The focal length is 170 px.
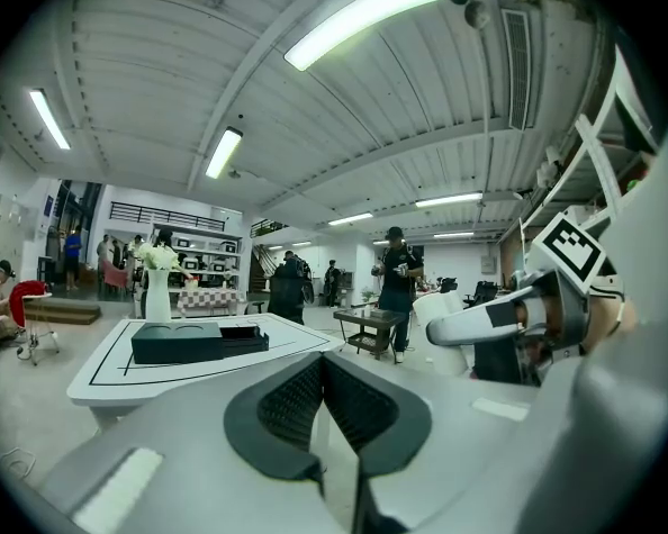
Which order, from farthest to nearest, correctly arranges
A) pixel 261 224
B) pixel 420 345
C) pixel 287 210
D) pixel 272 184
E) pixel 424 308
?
pixel 261 224
pixel 287 210
pixel 272 184
pixel 420 345
pixel 424 308

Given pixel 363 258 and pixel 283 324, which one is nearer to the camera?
pixel 283 324

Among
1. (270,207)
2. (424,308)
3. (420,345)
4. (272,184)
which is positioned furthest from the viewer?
(270,207)

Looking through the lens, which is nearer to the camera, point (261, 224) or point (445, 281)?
point (445, 281)

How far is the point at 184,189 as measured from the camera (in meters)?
2.876

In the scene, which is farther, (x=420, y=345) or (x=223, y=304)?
(x=420, y=345)

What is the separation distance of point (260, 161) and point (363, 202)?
2528 mm

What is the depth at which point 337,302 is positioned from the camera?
5.710 m

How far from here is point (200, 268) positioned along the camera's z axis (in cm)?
294.3

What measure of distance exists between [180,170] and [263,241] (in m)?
3.803

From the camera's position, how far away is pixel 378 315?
1724mm

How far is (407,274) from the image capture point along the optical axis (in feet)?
6.525

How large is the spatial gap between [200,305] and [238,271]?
198.8cm

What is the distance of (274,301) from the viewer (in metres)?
2.330

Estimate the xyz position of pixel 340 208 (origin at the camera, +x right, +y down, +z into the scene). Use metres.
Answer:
(0.173, -1.574, 4.432)

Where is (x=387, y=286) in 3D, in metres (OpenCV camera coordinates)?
(0.699, 0.248, 2.162)

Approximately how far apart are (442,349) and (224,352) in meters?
0.519

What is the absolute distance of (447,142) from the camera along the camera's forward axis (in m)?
1.656

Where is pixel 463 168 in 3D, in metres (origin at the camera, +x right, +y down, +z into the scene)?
(2.209, -1.679, 2.273)

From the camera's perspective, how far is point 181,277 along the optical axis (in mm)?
2928

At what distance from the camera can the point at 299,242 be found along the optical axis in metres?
5.975

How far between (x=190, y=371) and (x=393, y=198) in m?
4.249

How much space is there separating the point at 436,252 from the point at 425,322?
671.9 cm
